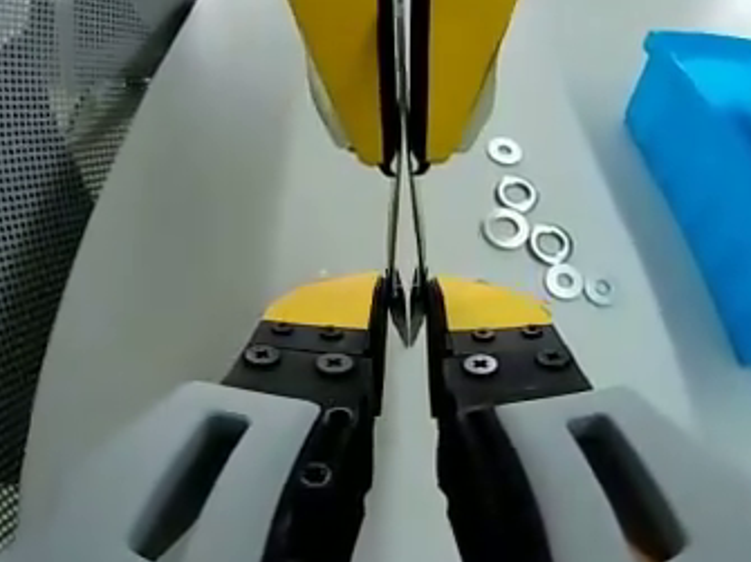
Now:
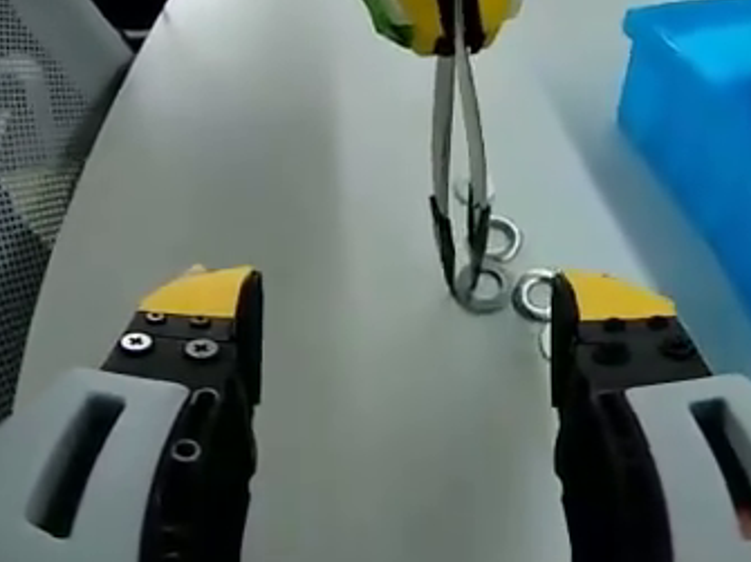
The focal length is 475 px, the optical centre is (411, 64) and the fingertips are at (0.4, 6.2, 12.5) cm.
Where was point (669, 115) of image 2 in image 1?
[667, 124]
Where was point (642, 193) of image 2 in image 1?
[636, 181]
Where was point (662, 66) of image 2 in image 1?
[669, 82]
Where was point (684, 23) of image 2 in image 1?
[692, 51]
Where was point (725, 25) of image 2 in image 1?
[725, 60]
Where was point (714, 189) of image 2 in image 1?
[694, 189]
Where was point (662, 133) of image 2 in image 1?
[659, 137]
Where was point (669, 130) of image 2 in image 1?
[665, 136]
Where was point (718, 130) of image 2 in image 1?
[705, 145]
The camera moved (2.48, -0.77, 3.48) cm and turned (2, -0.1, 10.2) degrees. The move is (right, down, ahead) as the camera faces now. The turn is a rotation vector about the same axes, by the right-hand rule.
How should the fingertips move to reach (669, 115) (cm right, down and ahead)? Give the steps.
Same point in image 1: (667, 124)
Lens distortion: too large to triangulate
Depth by eye ≈ 16.3 cm
Right of the camera ≈ 9.9 cm
Down from the camera ≈ 2.0 cm
Offset = (right, down, depth) - fingertips = (9.9, 2.0, 16.3) - (0.4, 6.2, 12.5) = (9.5, -4.2, 3.8) cm
Between the fingers? no
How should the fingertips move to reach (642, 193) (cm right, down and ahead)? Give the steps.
Same point in image 1: (636, 181)
Lens distortion: too large to triangulate
Depth by eye ≈ 16.8 cm
Right of the camera ≈ 9.2 cm
Down from the camera ≈ 5.2 cm
Offset = (right, down, depth) - fingertips = (9.2, 5.2, 16.8) - (0.4, 6.2, 12.5) = (8.8, -1.0, 4.3) cm
Between the fingers? no
